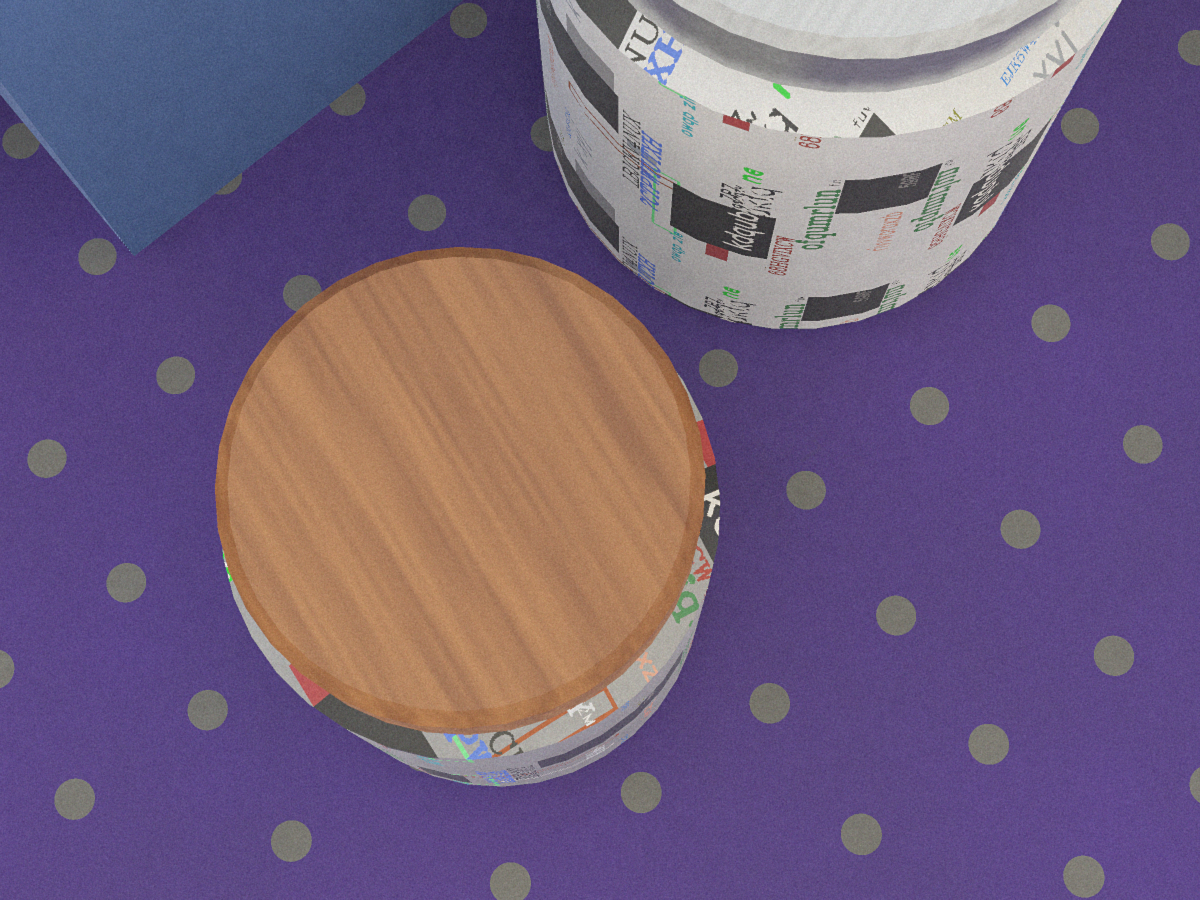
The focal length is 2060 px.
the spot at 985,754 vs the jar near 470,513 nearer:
The jar near 470,513.
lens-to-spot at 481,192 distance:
37.7cm.
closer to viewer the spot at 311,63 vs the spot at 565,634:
The spot at 565,634.
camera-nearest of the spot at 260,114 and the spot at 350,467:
The spot at 350,467.
